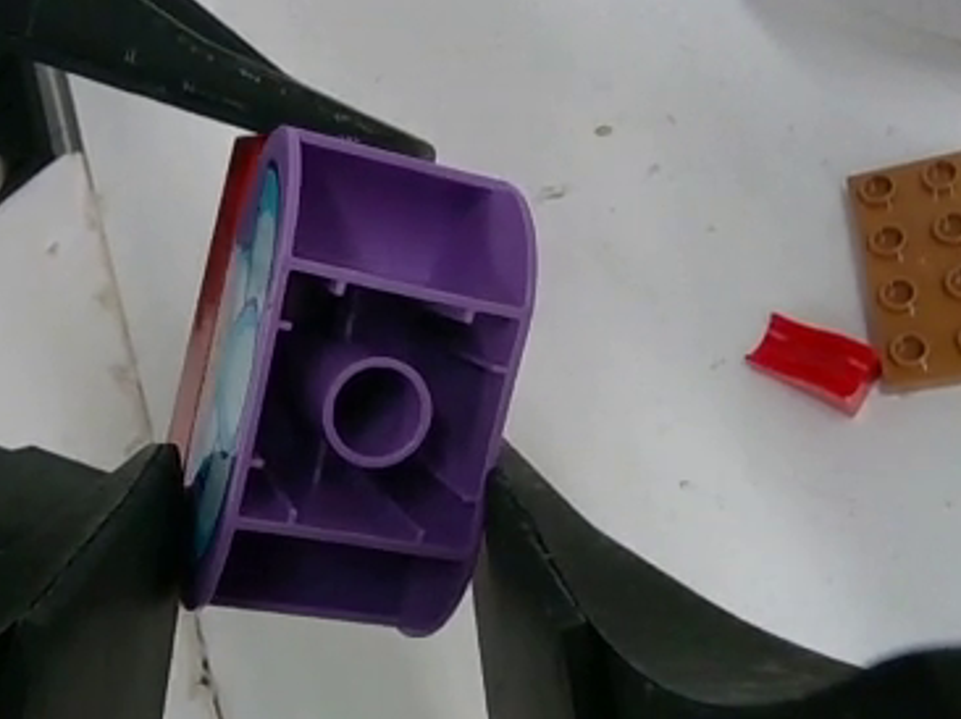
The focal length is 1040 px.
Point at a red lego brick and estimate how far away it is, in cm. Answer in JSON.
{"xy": [838, 368], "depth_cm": 27.6}
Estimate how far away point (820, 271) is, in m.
0.30
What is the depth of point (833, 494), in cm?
27.9
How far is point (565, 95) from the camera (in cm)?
36.5
